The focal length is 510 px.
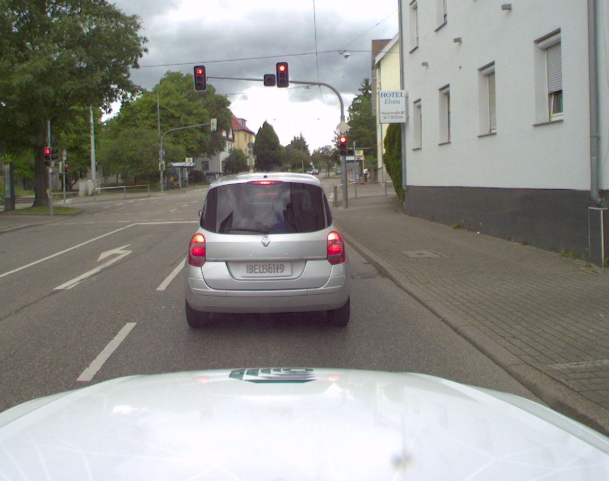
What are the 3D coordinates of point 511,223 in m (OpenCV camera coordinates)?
(3.87, -0.36, 10.12)

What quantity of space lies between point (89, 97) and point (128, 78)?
10.4 feet

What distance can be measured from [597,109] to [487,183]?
145 inches

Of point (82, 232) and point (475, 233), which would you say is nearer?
point (475, 233)

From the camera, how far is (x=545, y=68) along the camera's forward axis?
8911 millimetres

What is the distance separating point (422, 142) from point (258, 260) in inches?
433

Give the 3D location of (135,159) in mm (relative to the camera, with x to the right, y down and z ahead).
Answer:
(-16280, -7644, 47534)

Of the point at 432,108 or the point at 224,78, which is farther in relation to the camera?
the point at 224,78

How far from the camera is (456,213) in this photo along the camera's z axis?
41.7ft

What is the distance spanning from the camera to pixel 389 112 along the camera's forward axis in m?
15.9

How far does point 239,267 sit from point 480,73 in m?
8.41

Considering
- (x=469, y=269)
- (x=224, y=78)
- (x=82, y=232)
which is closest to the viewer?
(x=469, y=269)

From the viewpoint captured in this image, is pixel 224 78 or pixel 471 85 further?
pixel 224 78

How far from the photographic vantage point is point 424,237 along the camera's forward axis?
11128 millimetres

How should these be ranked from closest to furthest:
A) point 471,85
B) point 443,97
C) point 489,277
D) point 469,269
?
point 489,277 → point 469,269 → point 471,85 → point 443,97

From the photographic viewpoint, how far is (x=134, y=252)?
10.4m

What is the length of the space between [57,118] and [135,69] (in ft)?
20.1

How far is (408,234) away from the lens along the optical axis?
11.8m

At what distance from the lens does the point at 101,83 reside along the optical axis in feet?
86.4

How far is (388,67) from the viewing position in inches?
1537

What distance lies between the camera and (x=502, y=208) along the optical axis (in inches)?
411

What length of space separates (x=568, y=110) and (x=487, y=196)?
317 cm

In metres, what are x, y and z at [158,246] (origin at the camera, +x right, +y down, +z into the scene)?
(-3.25, 0.12, 11.24)
